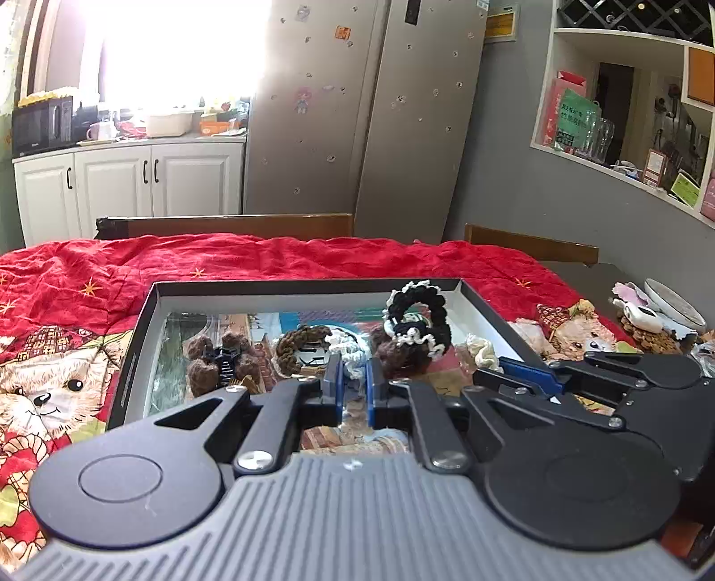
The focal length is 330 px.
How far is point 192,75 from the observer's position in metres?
1.48

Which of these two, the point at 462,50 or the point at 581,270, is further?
the point at 462,50

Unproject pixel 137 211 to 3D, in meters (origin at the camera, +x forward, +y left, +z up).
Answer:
(1.370, 1.070, 0.361)

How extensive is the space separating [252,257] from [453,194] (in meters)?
1.36

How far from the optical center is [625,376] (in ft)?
0.45

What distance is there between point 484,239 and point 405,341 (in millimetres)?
521

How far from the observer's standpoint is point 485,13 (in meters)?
1.03

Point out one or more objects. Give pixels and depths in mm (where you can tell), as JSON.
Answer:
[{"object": "black-and-white ruffled scrunchie", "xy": [418, 320], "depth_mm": 251}, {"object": "brown ribbed ring", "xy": [296, 346]}, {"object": "fuzzy brown hair clip", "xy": [221, 357], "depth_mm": 210}, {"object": "red quilted cloth", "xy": [250, 259], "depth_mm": 391}, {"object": "shallow black cardboard box lid", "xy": [133, 349], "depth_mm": 197}]

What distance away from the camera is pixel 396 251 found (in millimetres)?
483

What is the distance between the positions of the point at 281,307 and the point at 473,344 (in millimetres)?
174

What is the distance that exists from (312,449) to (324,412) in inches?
4.68

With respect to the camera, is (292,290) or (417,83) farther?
(417,83)

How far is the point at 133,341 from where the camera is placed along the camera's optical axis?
7.79 inches

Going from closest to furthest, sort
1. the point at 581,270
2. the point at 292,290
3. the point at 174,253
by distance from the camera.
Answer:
the point at 292,290, the point at 174,253, the point at 581,270

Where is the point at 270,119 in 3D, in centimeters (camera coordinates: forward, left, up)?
(107.0, 30.0, 59.4)

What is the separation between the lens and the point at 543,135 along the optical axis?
3.343ft

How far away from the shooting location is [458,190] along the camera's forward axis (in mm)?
1505

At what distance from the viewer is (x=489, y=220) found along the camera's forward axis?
1334 millimetres
